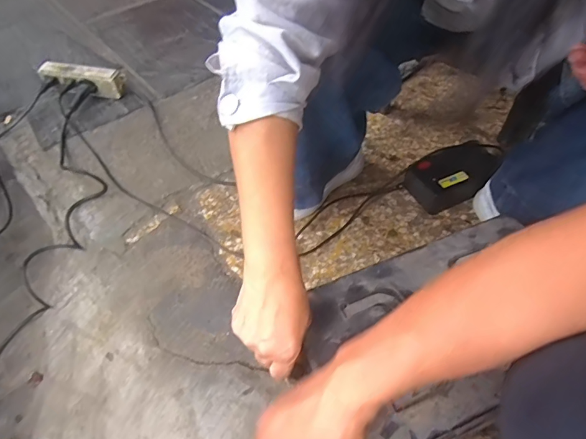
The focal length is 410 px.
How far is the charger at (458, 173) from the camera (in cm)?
78.1
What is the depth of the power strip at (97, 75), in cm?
86.8
